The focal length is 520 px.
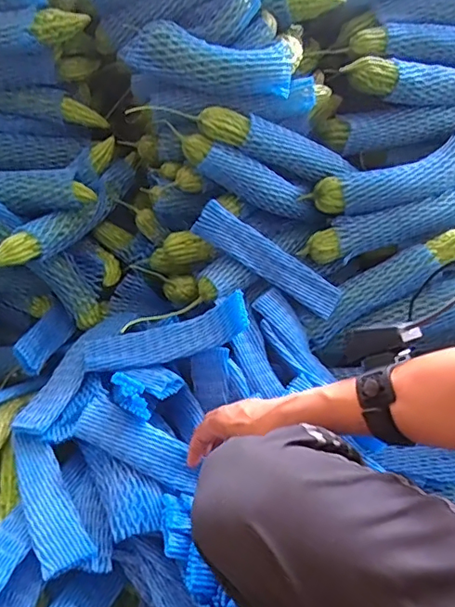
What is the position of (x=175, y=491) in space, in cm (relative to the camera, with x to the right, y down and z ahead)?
(-6.3, 22.5, 62.9)

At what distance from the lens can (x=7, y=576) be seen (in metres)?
0.562

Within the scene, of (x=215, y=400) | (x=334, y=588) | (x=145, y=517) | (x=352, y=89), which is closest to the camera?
(x=334, y=588)

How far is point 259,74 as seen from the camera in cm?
69.2

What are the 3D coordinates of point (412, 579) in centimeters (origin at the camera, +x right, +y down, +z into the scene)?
(13.2, 19.6, 37.6)

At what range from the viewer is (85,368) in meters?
0.701

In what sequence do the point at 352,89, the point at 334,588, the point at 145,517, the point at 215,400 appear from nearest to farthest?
the point at 334,588, the point at 145,517, the point at 215,400, the point at 352,89

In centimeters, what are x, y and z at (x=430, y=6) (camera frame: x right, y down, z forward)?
(30.0, -44.0, 76.7)

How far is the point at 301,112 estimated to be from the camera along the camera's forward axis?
0.750m

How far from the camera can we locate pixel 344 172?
79.7 cm

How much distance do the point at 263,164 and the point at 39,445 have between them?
482 mm

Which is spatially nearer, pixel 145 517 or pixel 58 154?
pixel 145 517

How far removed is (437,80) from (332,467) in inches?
24.70

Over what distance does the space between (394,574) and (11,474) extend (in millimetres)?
486

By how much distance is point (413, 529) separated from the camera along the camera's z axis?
1.303 ft

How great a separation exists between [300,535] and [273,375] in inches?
14.24

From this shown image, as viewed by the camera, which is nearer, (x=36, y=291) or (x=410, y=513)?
(x=410, y=513)

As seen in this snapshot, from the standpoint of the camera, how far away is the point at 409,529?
396mm

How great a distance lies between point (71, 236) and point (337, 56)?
0.484 metres

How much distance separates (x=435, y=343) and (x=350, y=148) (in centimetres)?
33.4

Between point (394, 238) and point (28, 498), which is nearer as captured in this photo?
point (28, 498)

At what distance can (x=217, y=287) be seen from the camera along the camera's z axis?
0.749 meters

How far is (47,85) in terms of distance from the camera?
2.568ft
